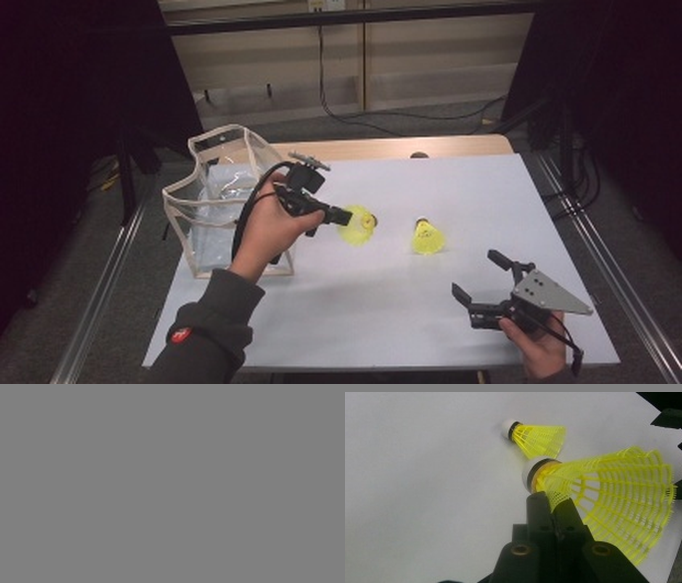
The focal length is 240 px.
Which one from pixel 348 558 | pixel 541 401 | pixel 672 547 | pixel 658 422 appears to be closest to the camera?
pixel 348 558

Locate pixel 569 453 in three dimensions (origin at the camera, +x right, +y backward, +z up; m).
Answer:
(0.083, -0.352, 0.051)

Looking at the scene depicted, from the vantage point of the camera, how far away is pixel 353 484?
25.3 cm

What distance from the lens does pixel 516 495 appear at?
0.975ft

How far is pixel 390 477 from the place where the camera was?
266 millimetres

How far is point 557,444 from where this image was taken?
305 millimetres

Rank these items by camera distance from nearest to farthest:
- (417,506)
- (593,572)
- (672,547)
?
1. (593,572)
2. (417,506)
3. (672,547)

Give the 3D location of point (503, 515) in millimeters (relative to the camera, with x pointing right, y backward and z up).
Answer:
(-11, -281, -33)

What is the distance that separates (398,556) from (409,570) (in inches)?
0.70

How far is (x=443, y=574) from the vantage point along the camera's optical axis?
9.27 inches

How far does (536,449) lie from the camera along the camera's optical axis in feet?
0.927

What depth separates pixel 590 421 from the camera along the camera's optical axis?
0.394 meters

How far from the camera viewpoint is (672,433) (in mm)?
435

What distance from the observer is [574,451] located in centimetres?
35.6

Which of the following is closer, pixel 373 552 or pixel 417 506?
pixel 373 552

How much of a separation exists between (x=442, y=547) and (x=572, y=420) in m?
0.278

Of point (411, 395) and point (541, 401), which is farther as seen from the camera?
point (541, 401)

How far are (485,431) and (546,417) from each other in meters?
0.105

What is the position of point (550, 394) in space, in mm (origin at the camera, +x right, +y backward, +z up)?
(62, -397, 153)

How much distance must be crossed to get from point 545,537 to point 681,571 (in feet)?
4.477

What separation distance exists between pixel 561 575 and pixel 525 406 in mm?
330

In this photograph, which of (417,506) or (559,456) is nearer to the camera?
(417,506)
